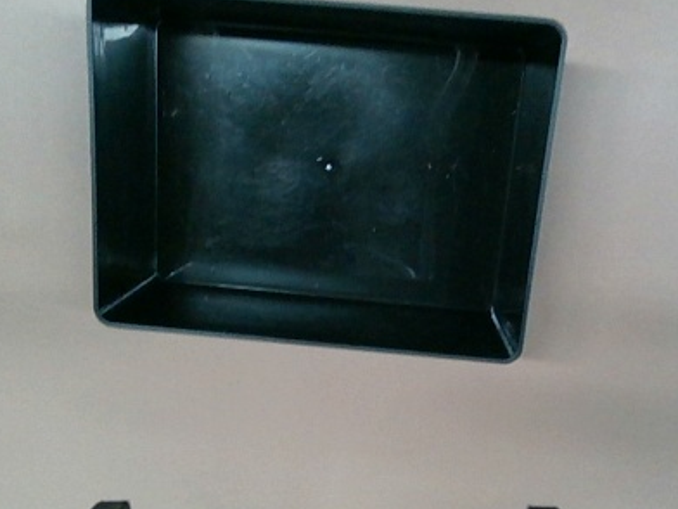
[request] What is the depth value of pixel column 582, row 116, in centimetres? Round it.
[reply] 54 centimetres
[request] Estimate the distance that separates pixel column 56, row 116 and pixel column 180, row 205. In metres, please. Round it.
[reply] 0.13 metres
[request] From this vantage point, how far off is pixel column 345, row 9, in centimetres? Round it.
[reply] 47 centimetres
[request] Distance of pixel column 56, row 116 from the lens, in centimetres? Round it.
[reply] 58 centimetres
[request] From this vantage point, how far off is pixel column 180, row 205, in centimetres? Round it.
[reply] 59 centimetres
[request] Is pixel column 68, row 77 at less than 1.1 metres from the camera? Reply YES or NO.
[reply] YES
